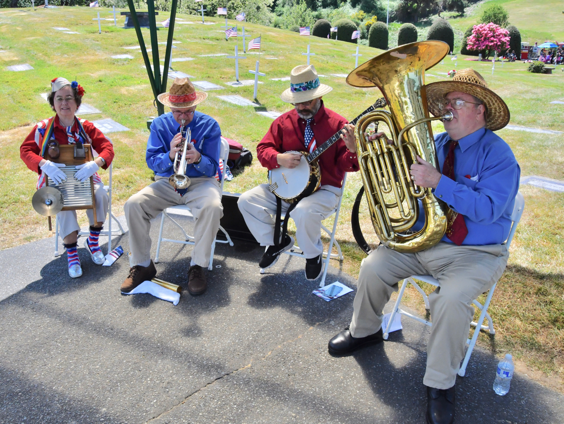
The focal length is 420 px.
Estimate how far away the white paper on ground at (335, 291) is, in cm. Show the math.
Opposite edges: (312, 292), (352, 290)
Actual size: about 33.4 cm
Apparent size = sqrt((352 - 312)^2 + (292 - 290)^2) = 40 px
Depth = focal length * actual size / apparent size = 420 * 33.4 / 40 = 350.7 cm
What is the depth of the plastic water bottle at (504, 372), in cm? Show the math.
Opposite edges: (508, 353), (499, 395)
Actual size: about 24.3 cm
Apparent size = sqrt((508 - 499)^2 + (395 - 353)^2) = 43 px
Depth = focal length * actual size / apparent size = 420 * 24.3 / 43 = 237.3 cm
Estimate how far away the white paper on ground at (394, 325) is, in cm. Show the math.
Opposite edges: (381, 325), (402, 325)
Actual size: about 14.9 cm
Apparent size = 402 - 381 = 21 px
Depth = focal length * actual size / apparent size = 420 * 14.9 / 21 = 298.0 cm
